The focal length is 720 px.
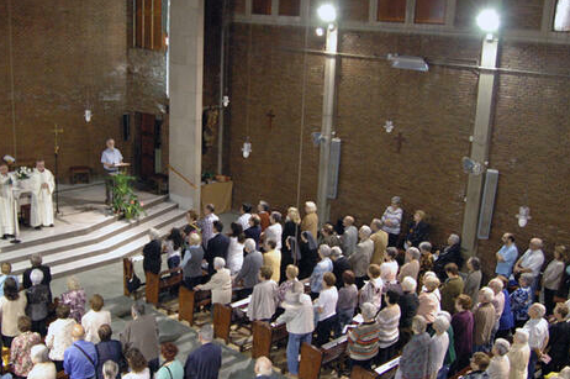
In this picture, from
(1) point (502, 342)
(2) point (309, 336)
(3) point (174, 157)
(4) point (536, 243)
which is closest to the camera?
(1) point (502, 342)

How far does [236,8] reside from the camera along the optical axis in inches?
692

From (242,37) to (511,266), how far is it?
840cm

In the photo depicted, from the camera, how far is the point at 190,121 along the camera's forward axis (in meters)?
17.3

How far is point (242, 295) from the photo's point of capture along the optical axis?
12246mm

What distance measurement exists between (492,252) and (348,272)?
15.2 ft

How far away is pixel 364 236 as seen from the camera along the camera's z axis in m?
12.5

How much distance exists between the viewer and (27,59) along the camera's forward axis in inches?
671

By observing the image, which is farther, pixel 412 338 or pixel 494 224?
pixel 494 224

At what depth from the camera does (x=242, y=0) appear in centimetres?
1746

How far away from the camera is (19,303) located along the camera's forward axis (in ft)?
31.0

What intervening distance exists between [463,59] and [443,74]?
1.55ft

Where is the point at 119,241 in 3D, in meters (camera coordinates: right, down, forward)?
(-3.58, 1.12, 15.32)

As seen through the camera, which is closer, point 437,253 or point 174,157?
point 437,253

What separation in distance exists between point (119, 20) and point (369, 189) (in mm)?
8034

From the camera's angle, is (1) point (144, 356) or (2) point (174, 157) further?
(2) point (174, 157)

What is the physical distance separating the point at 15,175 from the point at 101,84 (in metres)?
4.64

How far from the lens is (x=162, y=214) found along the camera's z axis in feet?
55.8

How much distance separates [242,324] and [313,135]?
5.87 meters

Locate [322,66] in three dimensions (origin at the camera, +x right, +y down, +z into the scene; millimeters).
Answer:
(810, -2721, 16179)

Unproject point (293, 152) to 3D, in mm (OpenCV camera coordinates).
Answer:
(171, -864, 17047)

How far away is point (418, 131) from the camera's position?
14897mm

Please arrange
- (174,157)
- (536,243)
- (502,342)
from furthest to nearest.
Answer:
1. (174,157)
2. (536,243)
3. (502,342)
